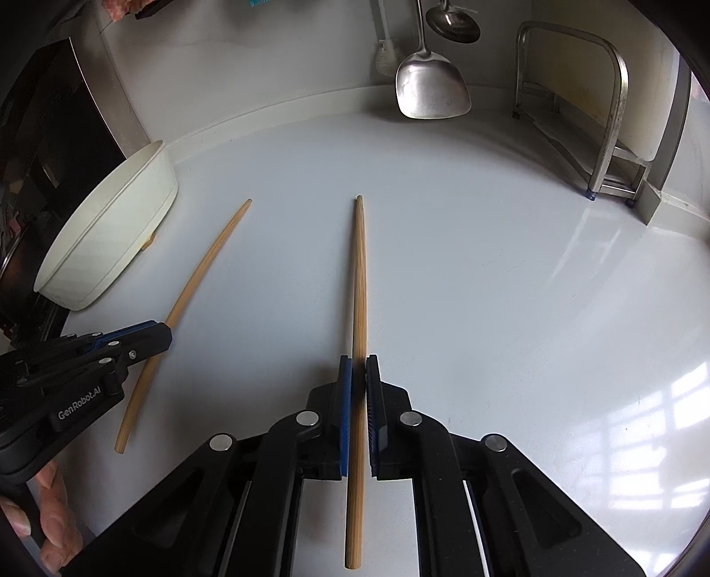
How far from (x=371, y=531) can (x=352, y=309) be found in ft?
0.398

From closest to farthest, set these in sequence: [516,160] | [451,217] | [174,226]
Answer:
[451,217] → [516,160] → [174,226]

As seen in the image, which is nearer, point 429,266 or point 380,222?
point 429,266

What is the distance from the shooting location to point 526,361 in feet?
0.403

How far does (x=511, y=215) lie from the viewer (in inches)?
7.07

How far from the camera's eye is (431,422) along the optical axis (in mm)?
73

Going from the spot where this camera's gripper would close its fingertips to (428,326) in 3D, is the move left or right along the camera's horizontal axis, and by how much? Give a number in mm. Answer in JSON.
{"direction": "right", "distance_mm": 38}

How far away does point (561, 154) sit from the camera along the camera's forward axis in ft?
0.673

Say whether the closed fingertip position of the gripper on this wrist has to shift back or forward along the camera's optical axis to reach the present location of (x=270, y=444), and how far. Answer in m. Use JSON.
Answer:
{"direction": "back", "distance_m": 0.066}

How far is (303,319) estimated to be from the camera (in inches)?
6.31

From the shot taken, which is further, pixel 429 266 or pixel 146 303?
pixel 146 303

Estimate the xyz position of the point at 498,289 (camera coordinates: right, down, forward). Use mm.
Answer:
(86, -8, 149)

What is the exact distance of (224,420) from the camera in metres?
0.132

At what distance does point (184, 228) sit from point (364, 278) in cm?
21.9

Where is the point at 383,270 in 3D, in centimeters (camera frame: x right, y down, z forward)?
(1.7, -2.1, 17.0)

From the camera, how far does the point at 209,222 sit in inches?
9.47

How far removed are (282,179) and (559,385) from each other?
29.3cm

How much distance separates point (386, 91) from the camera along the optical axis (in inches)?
12.36

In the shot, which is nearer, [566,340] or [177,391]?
[566,340]

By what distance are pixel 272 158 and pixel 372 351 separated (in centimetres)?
27.8

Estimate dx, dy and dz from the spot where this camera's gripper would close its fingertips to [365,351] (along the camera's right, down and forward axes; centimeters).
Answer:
(0.3, -1.2, 0.9)

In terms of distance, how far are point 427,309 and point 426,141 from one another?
0.708 feet

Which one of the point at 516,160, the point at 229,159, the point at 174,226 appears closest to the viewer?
the point at 516,160

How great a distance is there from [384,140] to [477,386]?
270 mm

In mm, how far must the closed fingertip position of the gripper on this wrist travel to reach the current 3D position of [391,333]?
32

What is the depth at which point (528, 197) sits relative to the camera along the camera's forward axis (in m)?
0.188

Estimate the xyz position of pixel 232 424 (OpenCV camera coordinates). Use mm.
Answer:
(-70, 68, 131)
